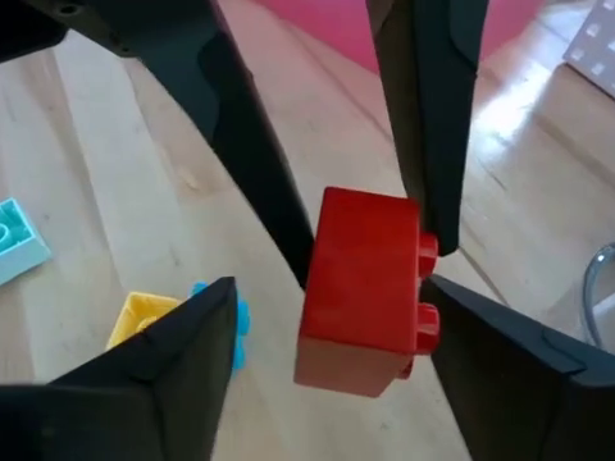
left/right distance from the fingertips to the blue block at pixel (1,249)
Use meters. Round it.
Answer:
0.16 m left
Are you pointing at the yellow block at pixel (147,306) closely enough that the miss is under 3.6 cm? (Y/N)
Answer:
N
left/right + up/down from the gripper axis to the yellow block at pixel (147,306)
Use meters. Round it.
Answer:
0.08 m left / 0.04 m down
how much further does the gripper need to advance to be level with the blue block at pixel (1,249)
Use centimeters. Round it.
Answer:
about 9 cm
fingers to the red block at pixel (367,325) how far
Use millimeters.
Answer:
about 39 mm
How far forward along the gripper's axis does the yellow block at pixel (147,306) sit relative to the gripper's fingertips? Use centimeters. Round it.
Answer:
about 7 cm
